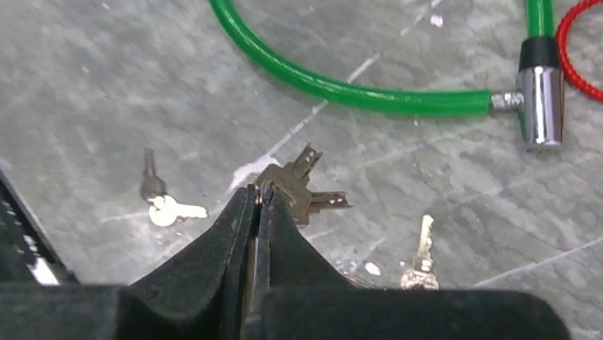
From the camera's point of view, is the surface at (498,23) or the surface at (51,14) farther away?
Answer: The surface at (51,14)
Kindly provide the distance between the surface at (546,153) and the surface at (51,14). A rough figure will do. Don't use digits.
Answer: Thirty-one centimetres
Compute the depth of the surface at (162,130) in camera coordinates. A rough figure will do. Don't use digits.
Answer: Thirty centimetres
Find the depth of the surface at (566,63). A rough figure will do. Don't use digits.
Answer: Twenty-six centimetres
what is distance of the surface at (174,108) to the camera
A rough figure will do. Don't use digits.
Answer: Thirty centimetres
